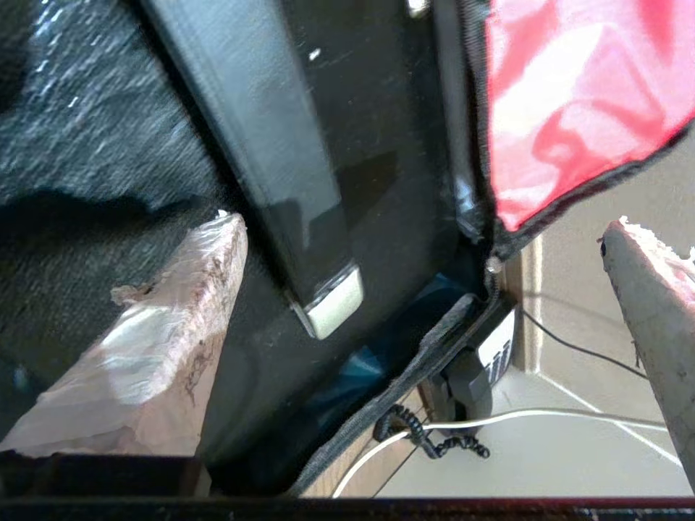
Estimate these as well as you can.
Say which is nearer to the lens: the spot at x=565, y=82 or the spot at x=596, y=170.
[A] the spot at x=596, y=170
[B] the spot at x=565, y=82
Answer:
B
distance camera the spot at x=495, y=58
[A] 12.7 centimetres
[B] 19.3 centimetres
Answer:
B
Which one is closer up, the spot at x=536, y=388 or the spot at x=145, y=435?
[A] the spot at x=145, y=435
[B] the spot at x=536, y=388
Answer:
A
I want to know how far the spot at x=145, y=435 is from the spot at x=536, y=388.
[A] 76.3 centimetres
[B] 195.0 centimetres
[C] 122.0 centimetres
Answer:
A
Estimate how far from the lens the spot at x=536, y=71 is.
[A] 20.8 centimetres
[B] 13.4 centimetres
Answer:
A
